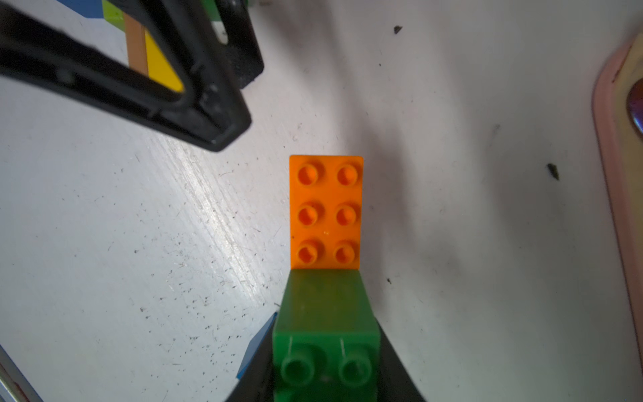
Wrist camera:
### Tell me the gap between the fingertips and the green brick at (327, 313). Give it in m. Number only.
0.030

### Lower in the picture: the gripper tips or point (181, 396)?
point (181, 396)

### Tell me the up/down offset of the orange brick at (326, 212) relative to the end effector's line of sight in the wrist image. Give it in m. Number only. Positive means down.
-0.042

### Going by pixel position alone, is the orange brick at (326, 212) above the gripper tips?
yes

